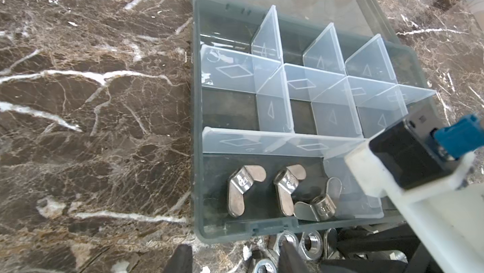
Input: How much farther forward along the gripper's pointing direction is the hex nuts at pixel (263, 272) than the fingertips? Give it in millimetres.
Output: 60 millimetres from the fingertips.
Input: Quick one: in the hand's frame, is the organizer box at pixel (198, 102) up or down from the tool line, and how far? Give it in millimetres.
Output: It's 26 millimetres up in the gripper's frame.
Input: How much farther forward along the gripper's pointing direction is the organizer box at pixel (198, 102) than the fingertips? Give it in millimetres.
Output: 103 millimetres from the fingertips.
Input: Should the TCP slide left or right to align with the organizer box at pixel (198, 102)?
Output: Should be left.
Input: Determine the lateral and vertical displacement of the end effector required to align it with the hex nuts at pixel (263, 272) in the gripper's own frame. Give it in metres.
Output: Move the gripper 0.026 metres to the right and 0.101 metres down.
